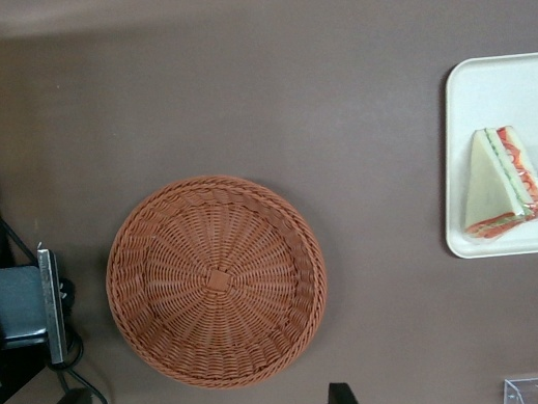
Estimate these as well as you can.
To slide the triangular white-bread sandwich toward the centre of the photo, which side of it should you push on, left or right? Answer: Right
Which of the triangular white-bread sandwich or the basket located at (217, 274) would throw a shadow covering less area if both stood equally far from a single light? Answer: The triangular white-bread sandwich
